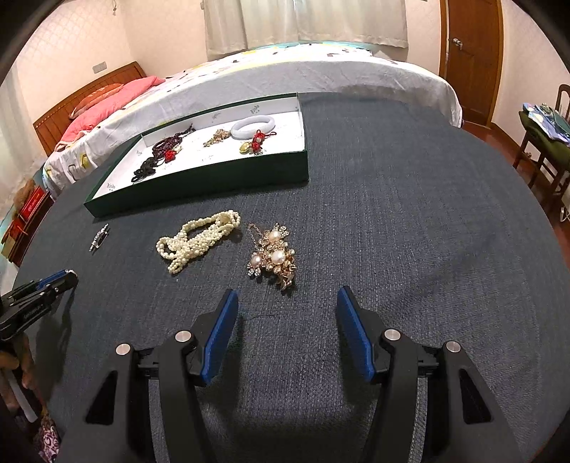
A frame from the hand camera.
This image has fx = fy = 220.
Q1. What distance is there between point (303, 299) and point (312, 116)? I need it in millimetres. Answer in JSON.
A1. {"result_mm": 309}

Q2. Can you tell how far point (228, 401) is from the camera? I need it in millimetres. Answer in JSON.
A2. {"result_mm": 100}

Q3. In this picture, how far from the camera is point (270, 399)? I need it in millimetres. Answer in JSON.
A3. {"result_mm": 100}

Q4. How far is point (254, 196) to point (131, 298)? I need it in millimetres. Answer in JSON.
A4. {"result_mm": 151}

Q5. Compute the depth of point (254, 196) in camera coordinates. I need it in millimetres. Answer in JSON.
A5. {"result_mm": 206}

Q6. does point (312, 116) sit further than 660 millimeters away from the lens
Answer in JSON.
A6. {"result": false}

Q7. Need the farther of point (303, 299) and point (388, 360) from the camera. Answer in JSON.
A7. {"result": "point (303, 299)"}

